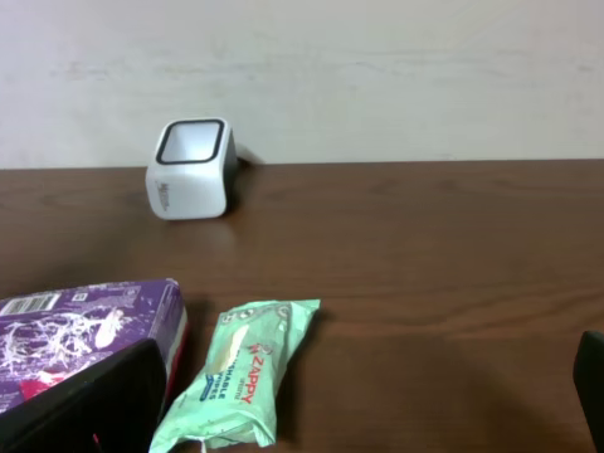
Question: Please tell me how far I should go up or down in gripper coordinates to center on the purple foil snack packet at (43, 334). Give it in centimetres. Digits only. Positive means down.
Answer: 9.3

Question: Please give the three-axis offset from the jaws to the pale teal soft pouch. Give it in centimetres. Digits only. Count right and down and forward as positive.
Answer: (-7.8, 11.6, 8.7)

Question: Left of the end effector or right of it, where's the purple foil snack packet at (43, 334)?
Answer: left

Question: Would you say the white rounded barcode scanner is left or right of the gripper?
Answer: left

